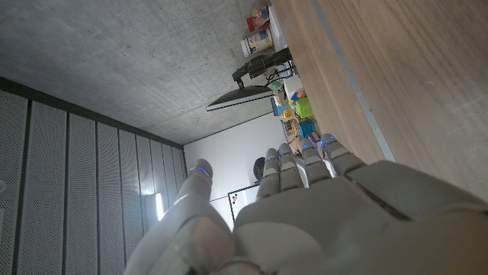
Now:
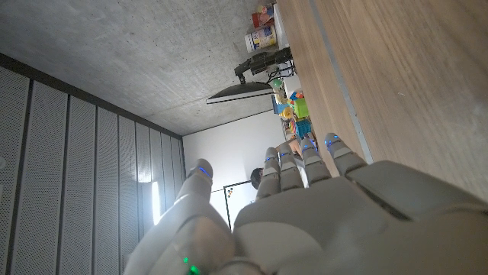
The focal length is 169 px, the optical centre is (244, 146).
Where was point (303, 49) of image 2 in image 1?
[304, 47]
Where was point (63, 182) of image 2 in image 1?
[66, 200]
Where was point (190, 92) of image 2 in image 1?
[189, 100]
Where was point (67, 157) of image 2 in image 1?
[68, 175]
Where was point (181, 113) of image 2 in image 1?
[180, 122]
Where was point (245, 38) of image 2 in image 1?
[241, 43]
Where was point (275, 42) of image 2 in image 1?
[271, 45]
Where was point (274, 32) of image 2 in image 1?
[269, 35]
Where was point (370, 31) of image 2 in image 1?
[386, 19]
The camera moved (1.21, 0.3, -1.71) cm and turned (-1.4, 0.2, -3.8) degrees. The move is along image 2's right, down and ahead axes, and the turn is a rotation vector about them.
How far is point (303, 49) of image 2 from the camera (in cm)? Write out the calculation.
Match in image 1: (304, 47)
Lens distortion: small, but non-square pixels can throw off triangulation
Estimated depth ≈ 46.0 cm
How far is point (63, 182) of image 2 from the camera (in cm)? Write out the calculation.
Match in image 1: (66, 200)
Lens distortion: small
With the camera's turn undone = (66, 200) rotated by (1.4, -0.2, 3.8) degrees = (63, 184)
Shift in y = 184 - 182 = 2 px, too small to triangulate
Estimated depth ≈ 114.3 cm
